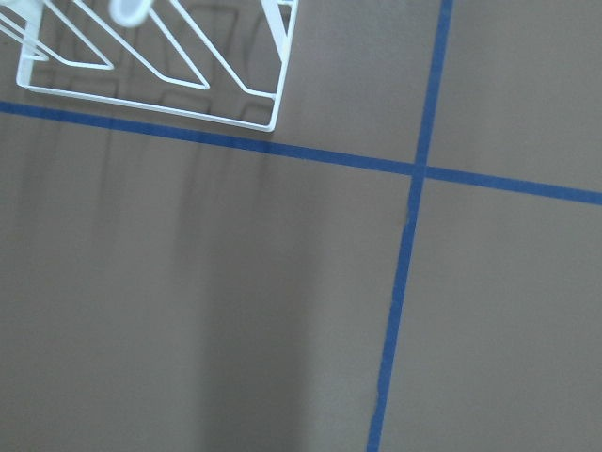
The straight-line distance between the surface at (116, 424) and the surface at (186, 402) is seven centimetres.
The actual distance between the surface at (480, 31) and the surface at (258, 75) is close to eighteen centimetres.
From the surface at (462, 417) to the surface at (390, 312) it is ten centimetres.
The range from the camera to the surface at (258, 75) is thirty-seven centimetres.
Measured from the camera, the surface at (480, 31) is thirty-five centimetres away.
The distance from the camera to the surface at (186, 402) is thirty-seven centimetres.
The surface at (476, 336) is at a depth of thirty-five centimetres.
